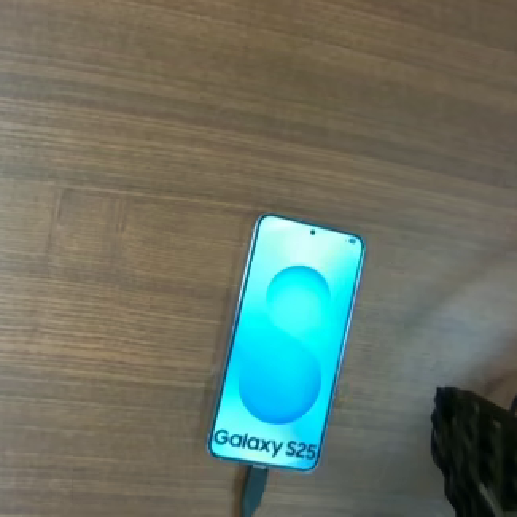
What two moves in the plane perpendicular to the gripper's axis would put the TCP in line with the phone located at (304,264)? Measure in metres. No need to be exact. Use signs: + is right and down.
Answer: 0.06, 0.08
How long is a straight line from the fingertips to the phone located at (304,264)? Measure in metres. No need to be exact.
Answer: 0.22
